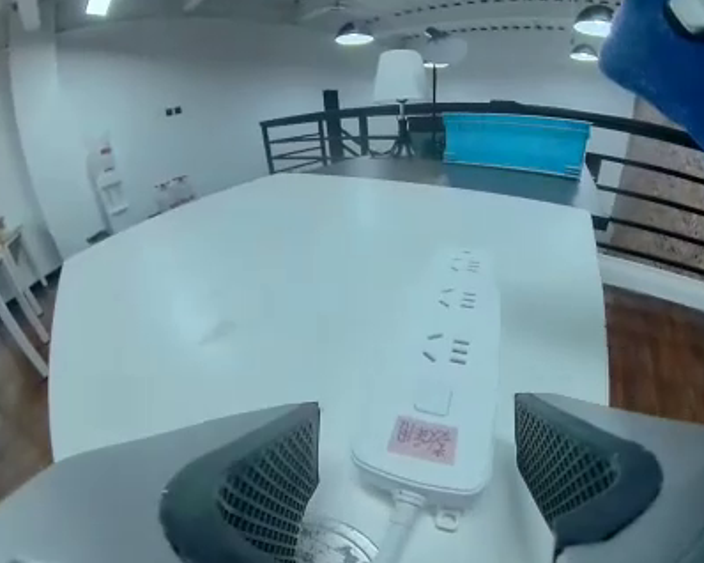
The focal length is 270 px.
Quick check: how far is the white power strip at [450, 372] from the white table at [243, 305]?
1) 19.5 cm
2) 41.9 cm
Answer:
1)
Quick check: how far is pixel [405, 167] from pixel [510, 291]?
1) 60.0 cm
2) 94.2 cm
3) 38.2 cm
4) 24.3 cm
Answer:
1)
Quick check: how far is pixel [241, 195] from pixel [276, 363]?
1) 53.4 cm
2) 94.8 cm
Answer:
1)
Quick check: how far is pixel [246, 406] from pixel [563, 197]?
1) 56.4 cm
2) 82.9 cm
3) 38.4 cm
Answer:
1)
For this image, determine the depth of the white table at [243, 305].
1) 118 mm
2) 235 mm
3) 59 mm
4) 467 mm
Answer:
2)
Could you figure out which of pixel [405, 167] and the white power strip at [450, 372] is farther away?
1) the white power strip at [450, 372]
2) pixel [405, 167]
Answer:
2)
